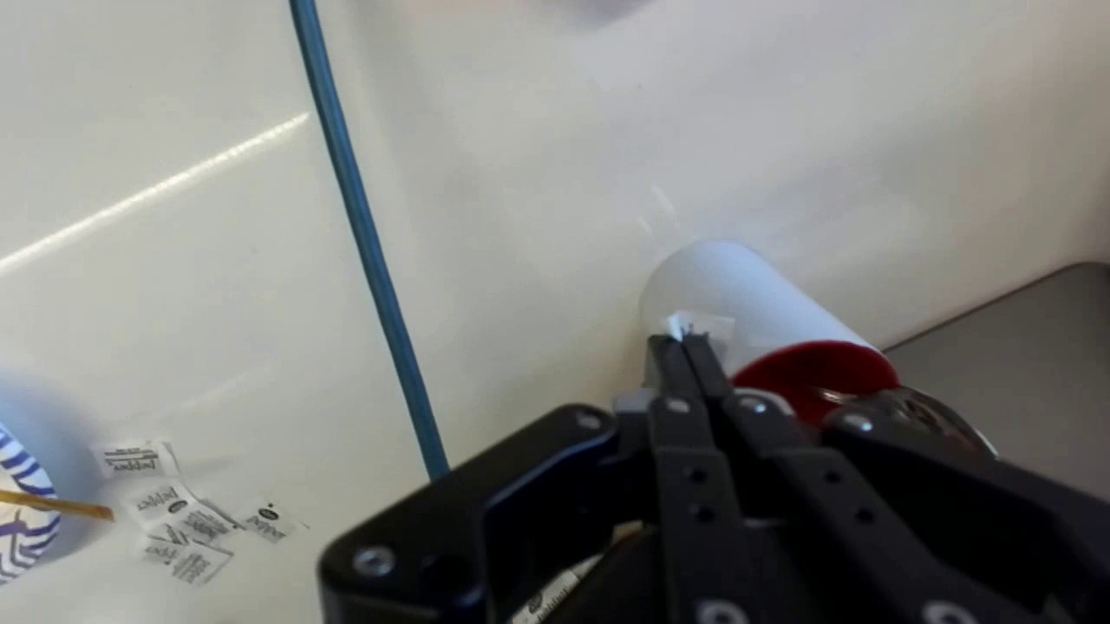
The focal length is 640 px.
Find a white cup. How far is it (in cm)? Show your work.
Pixel: (718, 293)
Opposite edges: (659, 266), (867, 393)
Size in the image = √((867 − 659)² + (393 − 266)²) = 244 px
Real size ≈ 11.5 cm
Depth = focal length × real size / size in the image = 640 × 11.5 / 244 = 30.2 cm
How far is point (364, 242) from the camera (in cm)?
23.4
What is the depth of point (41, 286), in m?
0.295
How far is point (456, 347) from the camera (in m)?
0.347
